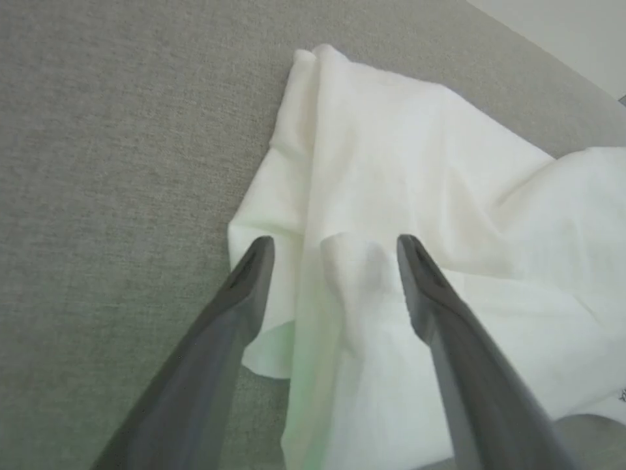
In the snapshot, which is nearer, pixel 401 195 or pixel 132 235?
pixel 132 235

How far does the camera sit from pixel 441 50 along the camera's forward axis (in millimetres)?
249

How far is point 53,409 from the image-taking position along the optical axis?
100 mm

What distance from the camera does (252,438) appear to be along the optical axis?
0.12 metres

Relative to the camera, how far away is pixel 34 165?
0.11 metres

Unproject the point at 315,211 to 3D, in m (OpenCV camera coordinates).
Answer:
(0.001, -0.011, 0.142)

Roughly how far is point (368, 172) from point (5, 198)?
0.14 meters

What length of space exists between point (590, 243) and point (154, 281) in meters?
0.28

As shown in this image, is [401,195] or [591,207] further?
[591,207]

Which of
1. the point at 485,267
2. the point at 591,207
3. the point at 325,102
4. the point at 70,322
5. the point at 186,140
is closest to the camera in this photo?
the point at 70,322

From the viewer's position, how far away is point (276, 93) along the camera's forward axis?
0.532 feet

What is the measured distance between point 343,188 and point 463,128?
122mm

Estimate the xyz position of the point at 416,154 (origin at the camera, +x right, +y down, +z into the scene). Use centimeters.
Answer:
(6.0, -4.7, 18.2)

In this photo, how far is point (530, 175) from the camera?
0.752ft

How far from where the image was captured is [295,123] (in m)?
0.16

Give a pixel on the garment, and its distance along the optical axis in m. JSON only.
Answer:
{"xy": [462, 216], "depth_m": 0.185}

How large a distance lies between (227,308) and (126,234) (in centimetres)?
6.1

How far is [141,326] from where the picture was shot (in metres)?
0.11
